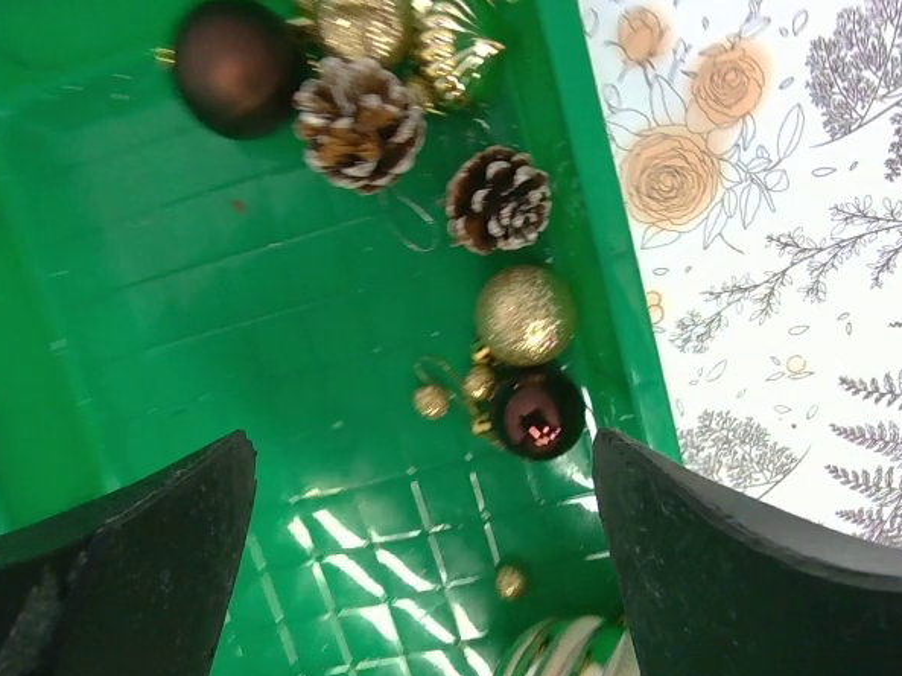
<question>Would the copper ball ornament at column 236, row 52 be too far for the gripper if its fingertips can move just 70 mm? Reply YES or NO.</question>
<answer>YES.</answer>
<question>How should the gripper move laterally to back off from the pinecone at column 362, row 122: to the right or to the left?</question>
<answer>right</answer>
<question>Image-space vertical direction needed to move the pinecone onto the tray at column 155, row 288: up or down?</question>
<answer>down</answer>
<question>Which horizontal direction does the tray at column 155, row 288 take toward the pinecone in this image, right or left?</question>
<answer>right</answer>
